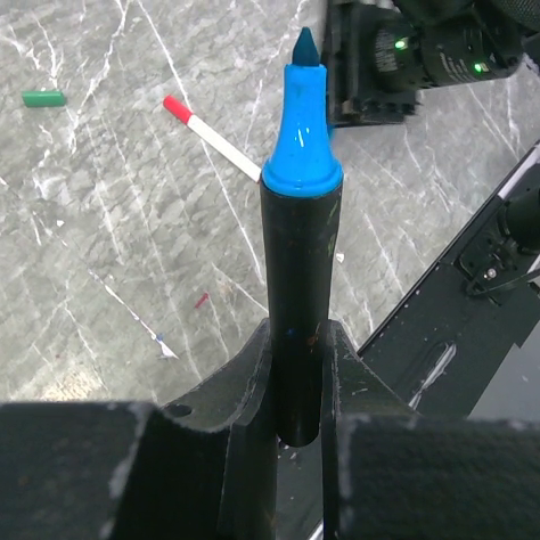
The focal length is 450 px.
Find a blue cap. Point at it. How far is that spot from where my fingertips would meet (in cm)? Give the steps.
Where the fingertips would meet: at (306, 329), depth ≈ 14.9 cm
Blue cap: at (301, 170), depth ≈ 8.0 cm
Forward = object depth - fingertip depth = 8.0 - 14.9 = -6.9 cm
Right of the fingertips ≈ 0.2 cm
Down from the fingertips ≈ -3.7 cm
Total distance = √(forward² + right² + down²) = √((-6.9)² + 0.2² + (-3.7)²) = 7.8 cm
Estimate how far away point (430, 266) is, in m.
0.46
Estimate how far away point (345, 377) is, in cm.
9.4
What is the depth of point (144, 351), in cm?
35.4
